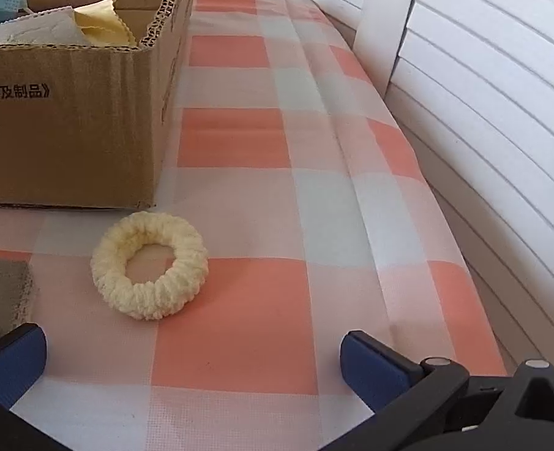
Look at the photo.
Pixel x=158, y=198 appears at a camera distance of 19.3 centimeters.
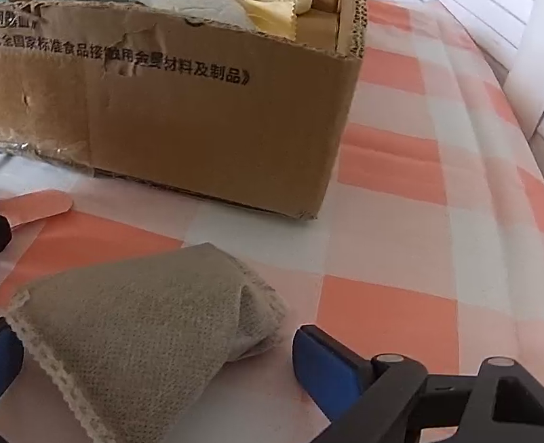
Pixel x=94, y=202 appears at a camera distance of 19.8 centimeters.
